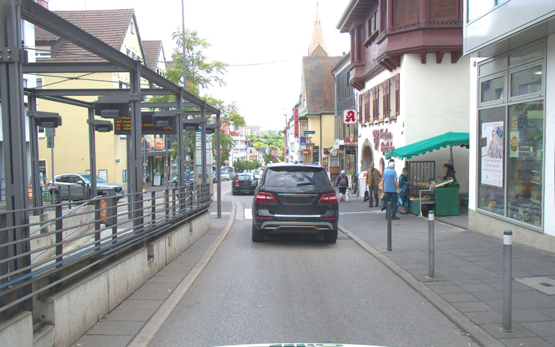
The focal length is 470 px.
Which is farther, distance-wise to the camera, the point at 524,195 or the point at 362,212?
the point at 524,195

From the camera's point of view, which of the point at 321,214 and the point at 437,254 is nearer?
the point at 437,254

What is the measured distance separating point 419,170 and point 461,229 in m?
5.96

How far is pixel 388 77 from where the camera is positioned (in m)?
19.7

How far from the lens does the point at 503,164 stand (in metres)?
10.0

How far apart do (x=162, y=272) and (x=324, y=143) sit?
47.0m

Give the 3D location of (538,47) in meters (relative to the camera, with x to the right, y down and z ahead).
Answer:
(4.77, -2.19, 8.69)

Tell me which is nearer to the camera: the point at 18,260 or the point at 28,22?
the point at 18,260

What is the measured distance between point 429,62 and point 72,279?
15.9 meters

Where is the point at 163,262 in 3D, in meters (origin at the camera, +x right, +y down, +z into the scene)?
(-1.81, 1.35, 7.16)

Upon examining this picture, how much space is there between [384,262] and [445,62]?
11.5 meters

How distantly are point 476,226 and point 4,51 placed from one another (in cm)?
1074

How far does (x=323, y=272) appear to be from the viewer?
724 cm

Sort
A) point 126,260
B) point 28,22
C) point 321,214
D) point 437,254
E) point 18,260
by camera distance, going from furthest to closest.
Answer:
point 321,214, point 437,254, point 126,260, point 28,22, point 18,260

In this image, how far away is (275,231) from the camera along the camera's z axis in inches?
399

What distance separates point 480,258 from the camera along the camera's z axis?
7954 millimetres

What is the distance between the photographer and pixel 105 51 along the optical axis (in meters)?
5.18

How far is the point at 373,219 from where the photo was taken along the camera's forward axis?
14.8 metres

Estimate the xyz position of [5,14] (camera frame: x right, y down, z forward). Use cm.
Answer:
(-196, -106, 331)

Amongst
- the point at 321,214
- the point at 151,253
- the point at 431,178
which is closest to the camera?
the point at 151,253

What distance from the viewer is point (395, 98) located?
19.4m

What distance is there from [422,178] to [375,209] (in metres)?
2.12

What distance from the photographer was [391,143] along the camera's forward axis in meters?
19.1
